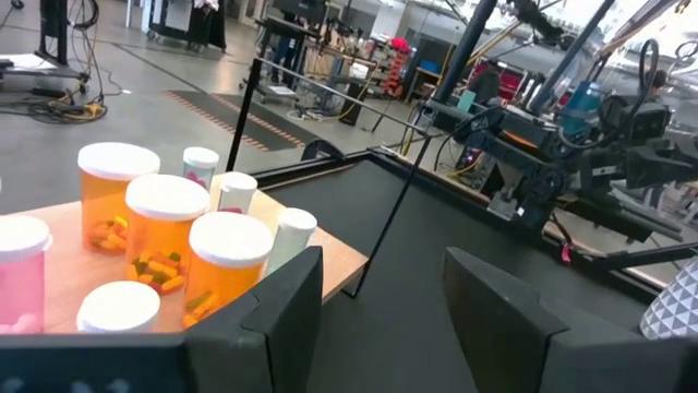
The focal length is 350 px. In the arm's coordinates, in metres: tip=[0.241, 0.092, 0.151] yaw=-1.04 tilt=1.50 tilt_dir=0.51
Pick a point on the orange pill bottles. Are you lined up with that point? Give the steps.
Orange pill bottles: pixel (158, 259)
Where the gripper would land, going straight down: below the image
Offset right in the image: about -0.105 m
Offset up in the image: about 0.092 m
Image right, in the arm's axes = (cos(yaw), sin(yaw)) = (cos(-1.04), sin(-1.04)) = (0.506, -0.862)
Image up, in the arm's axes = (-sin(yaw), cos(yaw)) = (0.862, 0.506)
Move = offset right * image right + offset up * image up = -0.105 * (0.506, -0.862) + 0.092 * (0.862, 0.506) = (0.026, 0.137) m
Target = tip + move = (0.241, 0.092) + (0.026, 0.137) = (0.267, 0.229) m
Length of the move = sqrt(0.026^2 + 0.137^2) = 0.139 m
Lined up (within 0.02 m)? 0.139 >= 0.02, so no
